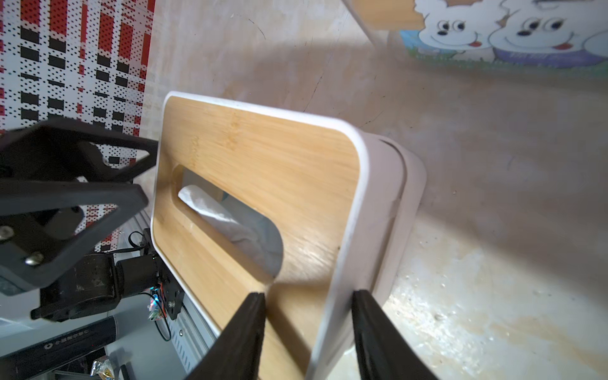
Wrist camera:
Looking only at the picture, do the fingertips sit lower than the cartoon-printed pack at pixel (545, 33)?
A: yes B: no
A
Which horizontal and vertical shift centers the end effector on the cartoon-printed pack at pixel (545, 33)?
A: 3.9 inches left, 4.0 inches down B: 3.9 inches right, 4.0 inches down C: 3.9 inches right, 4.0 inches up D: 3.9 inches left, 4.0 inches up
C
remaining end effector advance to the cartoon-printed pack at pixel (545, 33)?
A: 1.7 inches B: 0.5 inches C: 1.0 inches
A
